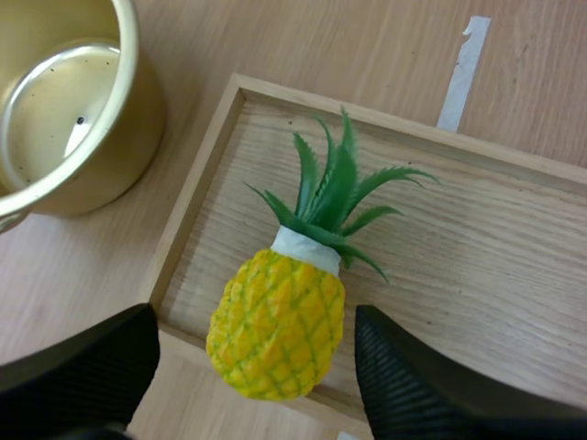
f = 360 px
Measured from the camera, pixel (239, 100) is 9 inches away.
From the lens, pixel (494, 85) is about 8 inches away.
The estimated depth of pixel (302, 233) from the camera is 6 inches.
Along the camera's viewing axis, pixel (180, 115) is 10 inches out.
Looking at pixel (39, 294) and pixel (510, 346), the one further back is pixel (39, 294).
